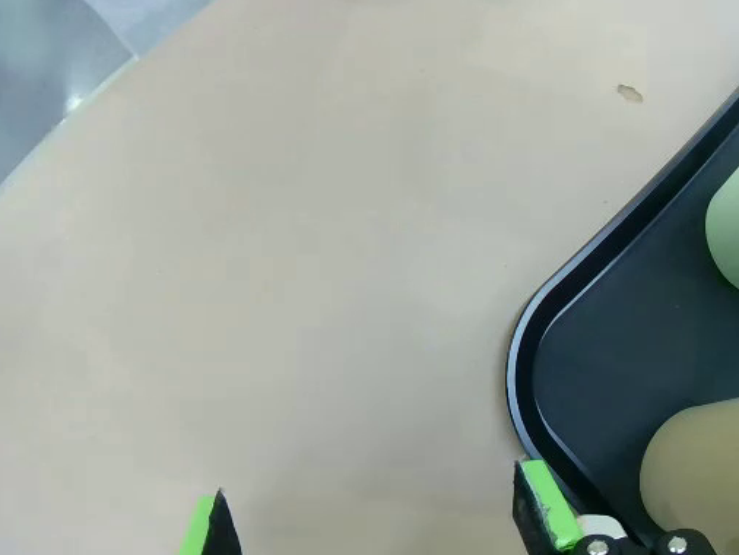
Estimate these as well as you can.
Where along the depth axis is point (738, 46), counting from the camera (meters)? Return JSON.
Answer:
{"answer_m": 0.257}
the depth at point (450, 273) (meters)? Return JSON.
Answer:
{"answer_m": 0.251}
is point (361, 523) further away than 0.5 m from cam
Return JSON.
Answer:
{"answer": false}
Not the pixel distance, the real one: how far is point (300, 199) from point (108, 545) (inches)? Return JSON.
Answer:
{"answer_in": 8.6}
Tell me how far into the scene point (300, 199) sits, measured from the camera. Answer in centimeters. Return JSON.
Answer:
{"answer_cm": 26.9}
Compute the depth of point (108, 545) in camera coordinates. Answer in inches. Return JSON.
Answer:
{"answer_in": 9.6}
